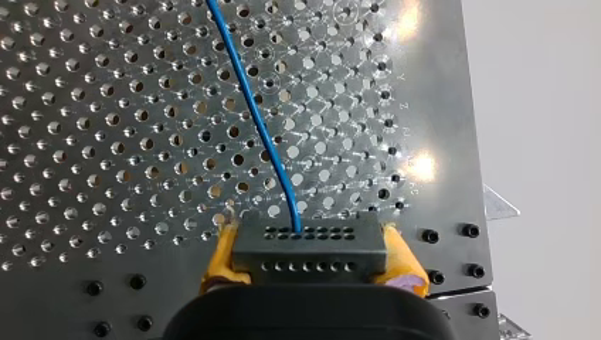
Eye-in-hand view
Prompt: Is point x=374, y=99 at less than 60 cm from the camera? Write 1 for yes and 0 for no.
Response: 1

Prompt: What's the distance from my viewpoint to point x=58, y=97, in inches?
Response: 11.5 in

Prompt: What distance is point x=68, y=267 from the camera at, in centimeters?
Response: 30.1 cm

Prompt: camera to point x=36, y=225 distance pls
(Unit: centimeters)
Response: 29.8 cm

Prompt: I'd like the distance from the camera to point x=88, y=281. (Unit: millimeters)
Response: 302 mm

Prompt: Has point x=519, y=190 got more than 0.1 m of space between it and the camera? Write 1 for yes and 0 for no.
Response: 1

